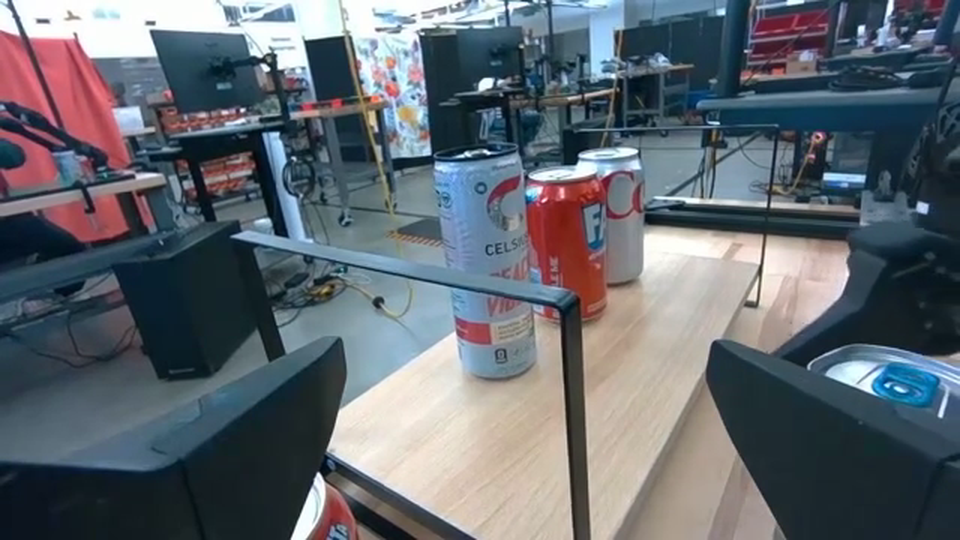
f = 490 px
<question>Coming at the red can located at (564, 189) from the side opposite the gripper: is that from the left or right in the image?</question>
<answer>right</answer>
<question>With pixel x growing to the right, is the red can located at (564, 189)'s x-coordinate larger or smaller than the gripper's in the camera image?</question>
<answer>larger</answer>
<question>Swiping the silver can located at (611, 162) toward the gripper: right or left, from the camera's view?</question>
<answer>left</answer>
